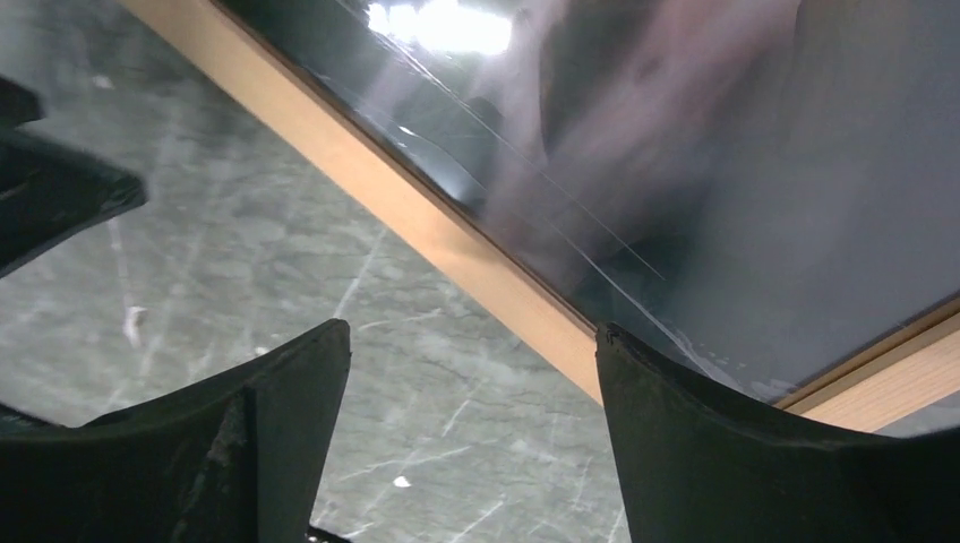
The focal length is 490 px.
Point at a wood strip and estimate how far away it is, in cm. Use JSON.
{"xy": [205, 34], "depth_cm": 17.3}
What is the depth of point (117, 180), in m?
0.177
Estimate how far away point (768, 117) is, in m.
0.153
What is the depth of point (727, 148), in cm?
15.9
